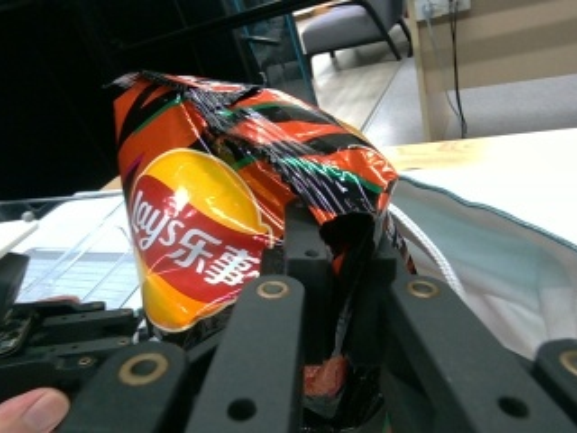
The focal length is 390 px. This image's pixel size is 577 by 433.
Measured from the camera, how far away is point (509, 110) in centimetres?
187.0

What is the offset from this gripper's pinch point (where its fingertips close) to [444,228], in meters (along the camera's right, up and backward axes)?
(0.062, 0.001, -0.074)

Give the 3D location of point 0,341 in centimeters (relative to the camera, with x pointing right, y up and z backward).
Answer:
(-14.5, -6.3, -20.1)

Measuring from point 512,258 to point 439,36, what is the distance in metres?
1.38

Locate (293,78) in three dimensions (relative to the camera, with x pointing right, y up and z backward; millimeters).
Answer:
(24, 677, -1921)

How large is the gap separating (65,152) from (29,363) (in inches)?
53.37

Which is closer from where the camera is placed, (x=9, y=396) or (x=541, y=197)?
(x=9, y=396)

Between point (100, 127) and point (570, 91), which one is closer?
point (100, 127)

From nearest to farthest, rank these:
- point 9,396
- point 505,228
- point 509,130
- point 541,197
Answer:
point 505,228
point 9,396
point 541,197
point 509,130

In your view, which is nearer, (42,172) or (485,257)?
(485,257)

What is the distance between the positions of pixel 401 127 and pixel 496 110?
1.538 feet

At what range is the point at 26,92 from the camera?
124.6cm

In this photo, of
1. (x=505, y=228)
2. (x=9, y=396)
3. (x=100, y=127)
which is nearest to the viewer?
(x=505, y=228)

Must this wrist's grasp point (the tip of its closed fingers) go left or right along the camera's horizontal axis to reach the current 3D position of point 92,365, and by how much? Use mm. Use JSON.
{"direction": "left", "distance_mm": 112}

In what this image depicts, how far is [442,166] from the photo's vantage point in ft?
1.38

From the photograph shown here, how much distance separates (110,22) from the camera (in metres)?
1.39

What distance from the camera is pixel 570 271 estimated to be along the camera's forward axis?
0.14 m

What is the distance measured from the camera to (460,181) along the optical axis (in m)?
0.36

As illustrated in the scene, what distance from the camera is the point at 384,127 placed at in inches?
84.29

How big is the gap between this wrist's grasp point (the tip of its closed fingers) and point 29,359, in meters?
0.17

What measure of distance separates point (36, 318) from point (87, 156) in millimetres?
1362

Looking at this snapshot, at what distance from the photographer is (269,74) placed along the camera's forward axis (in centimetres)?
167.2

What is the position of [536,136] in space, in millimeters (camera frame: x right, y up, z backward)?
(269, 87, -413)

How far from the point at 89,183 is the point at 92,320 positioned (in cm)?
136.6

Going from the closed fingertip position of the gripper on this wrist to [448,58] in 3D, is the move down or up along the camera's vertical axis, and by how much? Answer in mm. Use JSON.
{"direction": "up", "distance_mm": 563}

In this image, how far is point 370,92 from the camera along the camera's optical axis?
8.707 feet

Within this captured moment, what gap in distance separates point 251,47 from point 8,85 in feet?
2.66
